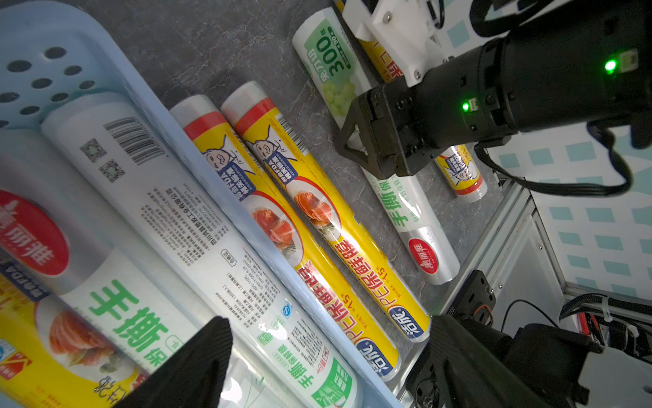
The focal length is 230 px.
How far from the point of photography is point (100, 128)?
13.7 centimetres

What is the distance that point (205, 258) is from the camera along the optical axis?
160mm

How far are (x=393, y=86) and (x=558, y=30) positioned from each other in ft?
0.289

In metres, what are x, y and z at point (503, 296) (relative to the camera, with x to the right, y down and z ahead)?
(0.306, 0.149, 0.405)

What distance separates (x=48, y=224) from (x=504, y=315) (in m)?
0.560

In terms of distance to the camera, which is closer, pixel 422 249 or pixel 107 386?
pixel 107 386

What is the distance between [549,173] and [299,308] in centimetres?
48.9

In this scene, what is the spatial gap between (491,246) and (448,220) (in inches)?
4.49

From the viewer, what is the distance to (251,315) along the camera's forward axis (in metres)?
0.173

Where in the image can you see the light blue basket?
(22, 35)

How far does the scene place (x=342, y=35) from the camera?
23.0cm

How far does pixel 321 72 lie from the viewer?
23.0cm

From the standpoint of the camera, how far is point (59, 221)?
0.127 m

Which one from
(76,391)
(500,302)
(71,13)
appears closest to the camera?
(71,13)

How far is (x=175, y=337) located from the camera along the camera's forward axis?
15.0cm

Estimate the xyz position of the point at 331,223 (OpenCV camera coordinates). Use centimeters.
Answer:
(0.6, 1.6, 21.9)

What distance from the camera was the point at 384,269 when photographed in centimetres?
24.3

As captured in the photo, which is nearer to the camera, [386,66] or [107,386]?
[107,386]
